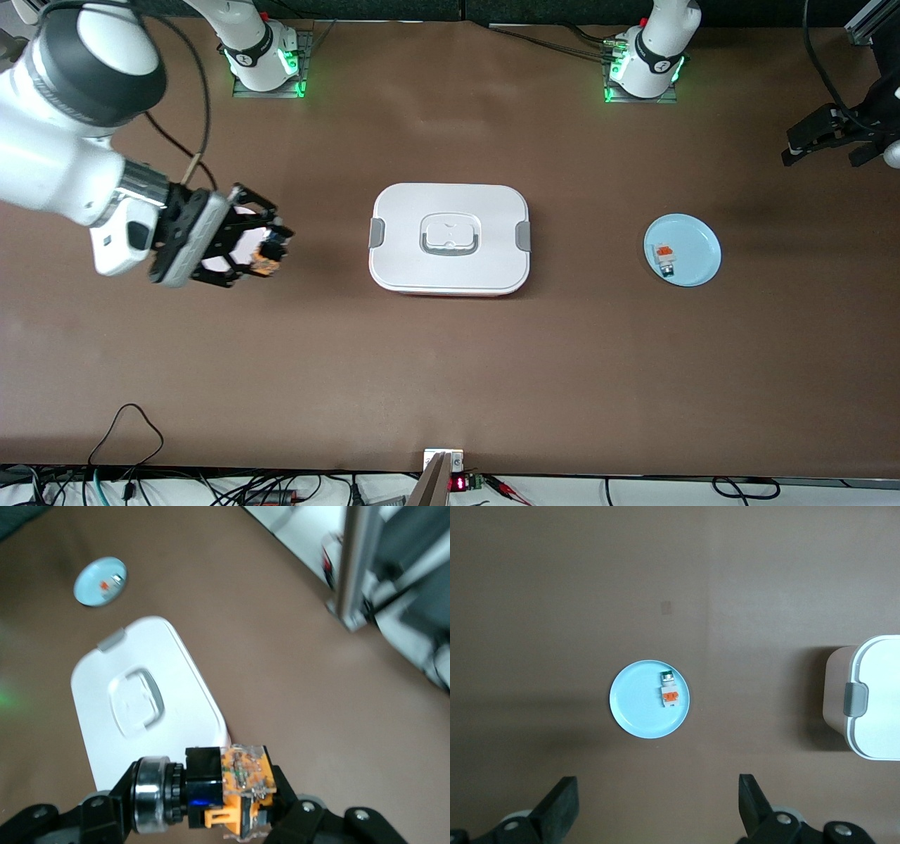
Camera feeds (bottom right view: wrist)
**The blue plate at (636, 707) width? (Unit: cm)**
18.7

